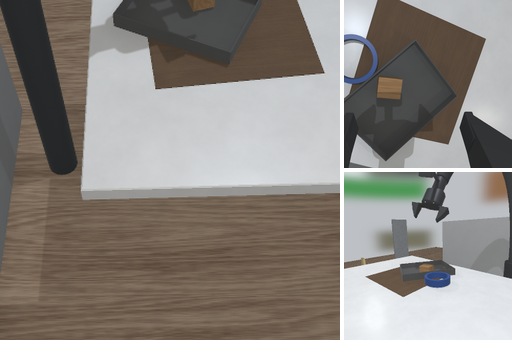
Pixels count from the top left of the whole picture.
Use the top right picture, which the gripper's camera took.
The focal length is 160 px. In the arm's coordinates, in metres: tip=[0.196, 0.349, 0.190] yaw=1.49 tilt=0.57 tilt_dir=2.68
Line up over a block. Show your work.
Block: at (389, 87)
Spot straight below the gripper: (386, 85)
Error right in the picture ≈ 0.003 m
Error up in the picture ≈ -0.004 m
Picture right, in the arm's axes = (cos(yaw), sin(yaw)) = (cos(1.49), sin(1.49)) = (0.081, 0.997)
Picture up, in the arm's axes = (-sin(yaw), cos(yaw)) = (-0.997, 0.081)
Move = error right * picture right + error up * picture up = 0.003 * (0.081, 0.997) + (-0.004) * (-0.997, 0.081) = (0.004, 0.003) m
Goal = tip + move = (0.196, 0.349) + (0.004, 0.003) = (0.200, 0.352) m
Length of the move = sqrt(0.004^2 + 0.003^2) = 0.005 m
Already lined up (within 0.02 m)? 0.005 < 0.02, so yes
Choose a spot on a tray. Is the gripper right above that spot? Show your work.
Tray: at (404, 113)
Spot straight below the gripper: (386, 85)
Error right in the picture ≈ 0.041 m
Error up in the picture ≈ -0.073 m
Picture right, in the arm's axes = (cos(yaw), sin(yaw)) = (cos(1.49), sin(1.49)) = (0.081, 0.997)
Picture up, in the arm's axes = (-sin(yaw), cos(yaw)) = (-0.997, 0.081)
Move = error right * picture right + error up * picture up = 0.041 * (0.081, 0.997) + (-0.073) * (-0.997, 0.081) = (0.076, 0.035) m
Goal = tip + move = (0.196, 0.349) + (0.076, 0.035) = (0.272, 0.384) m
Length of the move = sqrt(0.076^2 + 0.035^2) = 0.084 m
Lined up (within 0.02 m)? 0.084 >= 0.02, so no
